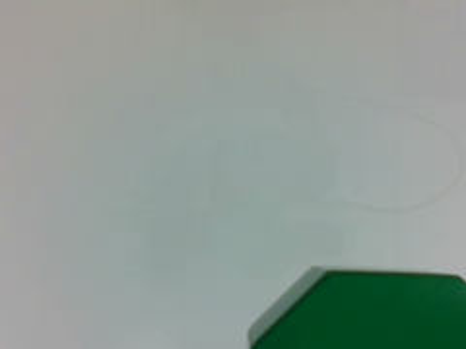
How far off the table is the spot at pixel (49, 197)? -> 0 mm
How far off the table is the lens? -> 357 mm
